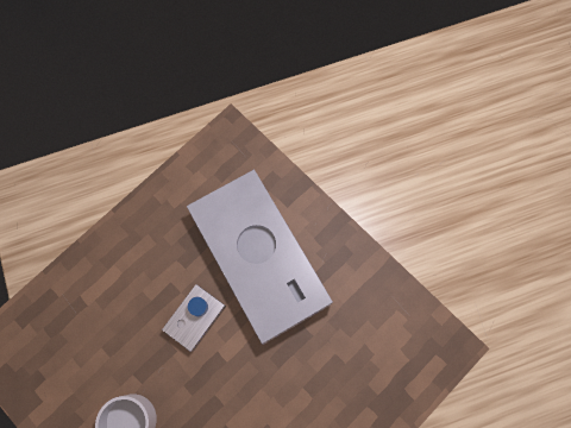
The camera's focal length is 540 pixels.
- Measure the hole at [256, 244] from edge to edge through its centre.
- 4.3 centimeters.
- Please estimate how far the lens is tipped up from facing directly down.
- 15 degrees.
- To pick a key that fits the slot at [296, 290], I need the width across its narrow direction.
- 1.0 centimeters.
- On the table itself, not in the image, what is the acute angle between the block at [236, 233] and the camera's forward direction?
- 29 degrees.
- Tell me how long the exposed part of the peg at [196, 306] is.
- 1.5 centimeters.
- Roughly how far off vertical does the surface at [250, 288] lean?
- 90 degrees.
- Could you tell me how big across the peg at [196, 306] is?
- 2.0 centimeters.
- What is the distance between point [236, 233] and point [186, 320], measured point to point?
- 10.9 centimeters.
